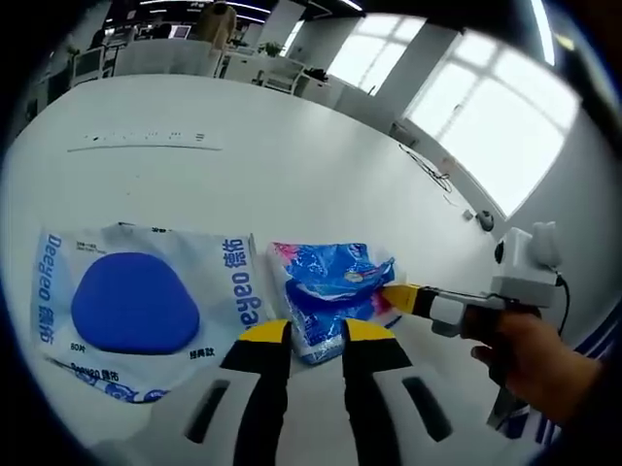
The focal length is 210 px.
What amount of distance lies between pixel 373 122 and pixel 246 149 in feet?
4.336

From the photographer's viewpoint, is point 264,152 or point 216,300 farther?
point 264,152

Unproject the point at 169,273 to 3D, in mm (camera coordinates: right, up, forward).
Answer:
(-106, -30, 117)

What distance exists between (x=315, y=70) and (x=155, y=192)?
3.366m

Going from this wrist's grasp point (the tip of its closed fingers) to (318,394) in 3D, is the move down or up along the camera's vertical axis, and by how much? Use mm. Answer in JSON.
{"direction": "down", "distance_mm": 76}

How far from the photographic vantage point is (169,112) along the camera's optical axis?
275mm

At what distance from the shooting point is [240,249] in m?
0.149

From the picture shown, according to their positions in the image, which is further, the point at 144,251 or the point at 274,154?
the point at 274,154

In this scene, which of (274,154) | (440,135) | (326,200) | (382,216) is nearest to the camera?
(326,200)

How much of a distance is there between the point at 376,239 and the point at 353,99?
130.9 cm

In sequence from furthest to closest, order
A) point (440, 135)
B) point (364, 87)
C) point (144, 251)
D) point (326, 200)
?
point (364, 87)
point (440, 135)
point (326, 200)
point (144, 251)

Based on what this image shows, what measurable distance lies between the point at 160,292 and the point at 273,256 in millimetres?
94

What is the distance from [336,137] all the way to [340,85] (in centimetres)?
332.2

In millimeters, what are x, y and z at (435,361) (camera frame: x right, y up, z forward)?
(149, -163, 186)

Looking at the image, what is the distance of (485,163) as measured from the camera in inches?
55.89

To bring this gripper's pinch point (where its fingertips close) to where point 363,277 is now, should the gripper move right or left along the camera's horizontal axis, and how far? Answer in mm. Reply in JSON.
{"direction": "right", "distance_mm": 49}

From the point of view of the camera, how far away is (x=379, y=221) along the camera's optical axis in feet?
1.084

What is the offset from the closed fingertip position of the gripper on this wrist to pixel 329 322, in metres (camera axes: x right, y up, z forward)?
(0.014, -0.027, 0.037)

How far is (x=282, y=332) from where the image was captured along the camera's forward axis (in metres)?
0.096

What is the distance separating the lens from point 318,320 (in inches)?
6.21

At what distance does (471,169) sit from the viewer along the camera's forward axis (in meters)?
1.560

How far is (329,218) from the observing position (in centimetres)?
27.2

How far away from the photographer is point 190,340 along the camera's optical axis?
102 millimetres

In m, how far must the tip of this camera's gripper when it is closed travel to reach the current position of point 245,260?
0.061

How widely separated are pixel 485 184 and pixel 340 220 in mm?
2031

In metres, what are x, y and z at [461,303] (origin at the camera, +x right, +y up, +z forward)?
(0.112, -0.056, 0.124)

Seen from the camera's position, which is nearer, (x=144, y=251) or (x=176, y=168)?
(x=144, y=251)
